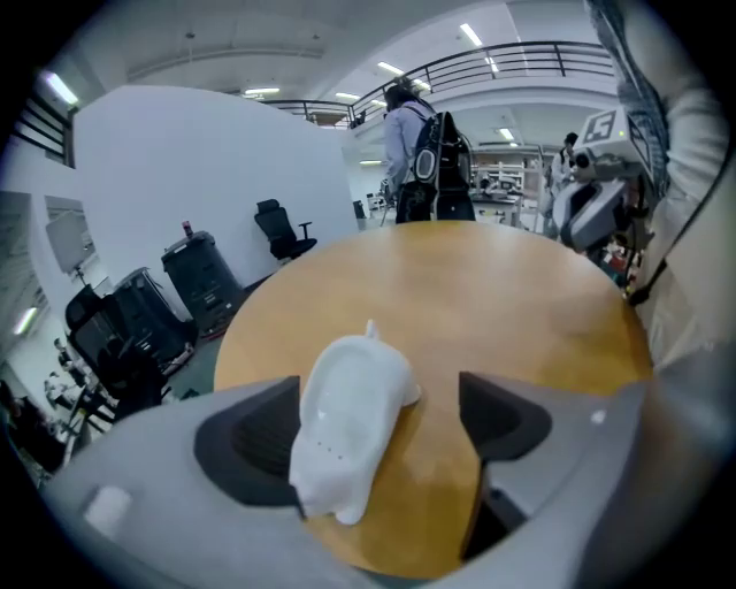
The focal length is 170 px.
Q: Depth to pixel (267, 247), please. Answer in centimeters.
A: 199.2 centimeters
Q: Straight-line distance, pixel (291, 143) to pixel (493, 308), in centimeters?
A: 285.8 centimeters
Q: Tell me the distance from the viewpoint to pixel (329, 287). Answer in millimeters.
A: 373 millimeters
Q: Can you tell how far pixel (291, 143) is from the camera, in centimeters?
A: 178.3 centimeters
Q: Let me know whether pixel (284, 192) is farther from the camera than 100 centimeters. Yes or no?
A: yes
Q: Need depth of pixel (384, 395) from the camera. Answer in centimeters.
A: 10.8 centimeters
